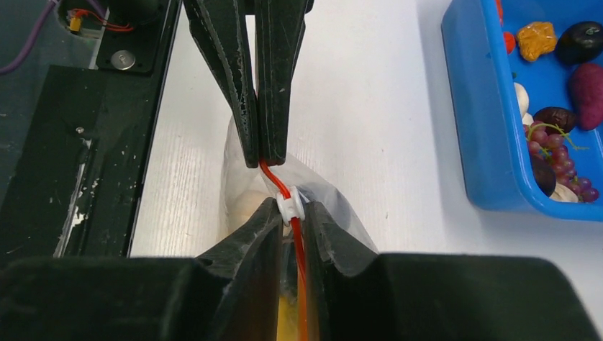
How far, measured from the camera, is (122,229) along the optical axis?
0.346m

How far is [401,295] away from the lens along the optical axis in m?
0.032

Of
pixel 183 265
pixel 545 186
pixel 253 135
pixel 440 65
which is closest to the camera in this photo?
pixel 183 265

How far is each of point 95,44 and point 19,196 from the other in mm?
211

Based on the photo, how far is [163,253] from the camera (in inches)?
13.60

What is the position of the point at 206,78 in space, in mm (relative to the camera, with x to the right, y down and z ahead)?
(-129, -125, 419)

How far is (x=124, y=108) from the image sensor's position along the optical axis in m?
0.387

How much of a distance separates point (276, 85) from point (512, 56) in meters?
0.560

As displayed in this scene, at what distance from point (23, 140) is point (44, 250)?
13.5cm

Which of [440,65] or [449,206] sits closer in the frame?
[449,206]

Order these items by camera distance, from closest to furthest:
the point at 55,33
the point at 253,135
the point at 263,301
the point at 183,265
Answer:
the point at 183,265 < the point at 263,301 < the point at 253,135 < the point at 55,33

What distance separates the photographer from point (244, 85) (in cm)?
11.4

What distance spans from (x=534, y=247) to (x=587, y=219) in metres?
0.135

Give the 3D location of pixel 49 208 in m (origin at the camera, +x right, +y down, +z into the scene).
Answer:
(-0.280, 0.043, 0.338)

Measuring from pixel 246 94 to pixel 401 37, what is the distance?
18.03 inches

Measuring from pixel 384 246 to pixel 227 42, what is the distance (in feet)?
1.096

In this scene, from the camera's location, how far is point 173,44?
0.432m

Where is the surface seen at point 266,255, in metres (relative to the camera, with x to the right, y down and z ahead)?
(-0.010, 0.025, 0.092)

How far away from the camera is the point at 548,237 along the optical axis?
1.394ft

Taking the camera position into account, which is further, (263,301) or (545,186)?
(545,186)

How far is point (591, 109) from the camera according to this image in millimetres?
469

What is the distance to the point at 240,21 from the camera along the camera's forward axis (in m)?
0.110
